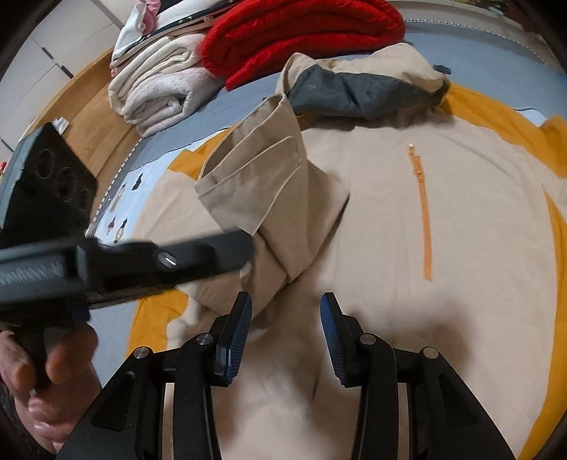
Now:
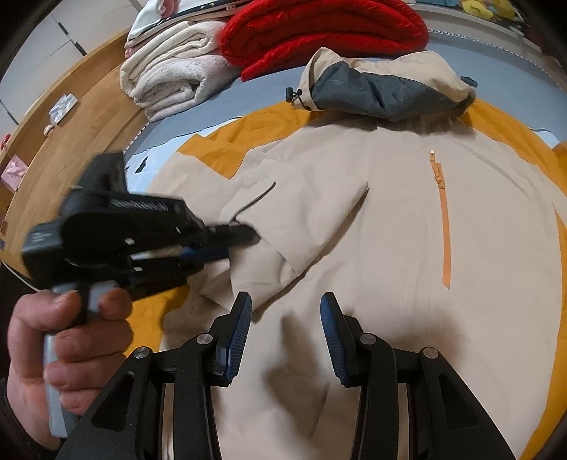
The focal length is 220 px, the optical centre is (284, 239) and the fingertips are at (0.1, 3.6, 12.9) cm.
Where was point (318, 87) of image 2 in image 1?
[293, 94]
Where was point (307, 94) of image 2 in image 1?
[285, 100]
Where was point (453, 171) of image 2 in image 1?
[433, 162]
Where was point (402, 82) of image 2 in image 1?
[375, 79]
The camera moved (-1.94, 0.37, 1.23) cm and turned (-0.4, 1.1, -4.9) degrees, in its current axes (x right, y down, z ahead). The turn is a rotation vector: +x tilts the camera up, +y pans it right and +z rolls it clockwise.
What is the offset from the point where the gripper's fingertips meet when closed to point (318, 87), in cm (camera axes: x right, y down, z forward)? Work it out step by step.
In image 1: (293, 94)
Lens distortion: too large to triangulate
Depth by eye ≈ 22.6 cm
Right of the camera ≈ 4.3 cm
Down from the camera ≈ -19.3 cm
Offset = (right, down, depth) - fingertips = (4.3, -19.3, 22.6) - (0.1, 3.6, 12.9) = (4.2, -22.9, 9.7) cm
Would the fingertips close on that exact spot? no
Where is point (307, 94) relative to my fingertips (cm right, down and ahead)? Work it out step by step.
In image 1: (285, 100)
Lens distortion: too large to triangulate
Depth by eye ≈ 23.0 cm
Right of the camera ≈ 2.9 cm
Down from the camera ≈ -18.3 cm
Offset = (right, down, depth) - fingertips = (2.9, -18.3, 23.0) - (0.1, 3.6, 12.9) = (2.8, -21.9, 10.1) cm
Would the fingertips close on that exact spot? no
